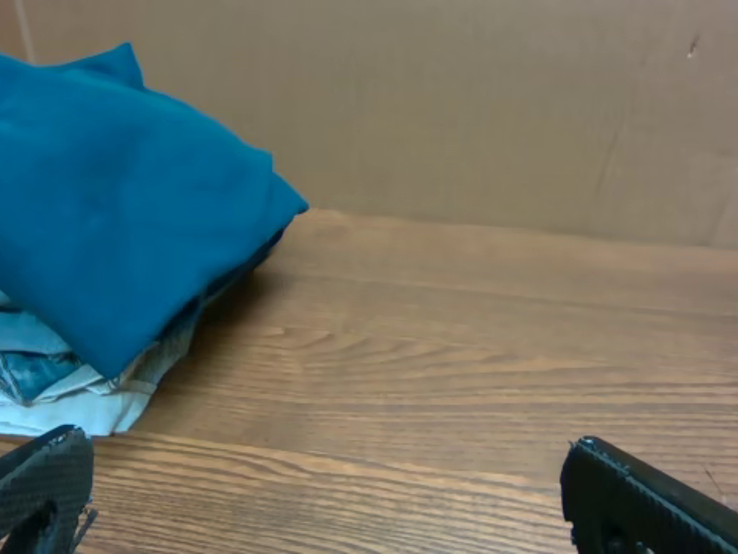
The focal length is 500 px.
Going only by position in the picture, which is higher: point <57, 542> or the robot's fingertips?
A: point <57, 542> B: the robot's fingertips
B: the robot's fingertips
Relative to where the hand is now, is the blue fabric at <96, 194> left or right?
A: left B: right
A: left
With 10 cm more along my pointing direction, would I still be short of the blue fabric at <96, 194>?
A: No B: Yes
B: Yes
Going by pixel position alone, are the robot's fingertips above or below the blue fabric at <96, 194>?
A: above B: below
B: below
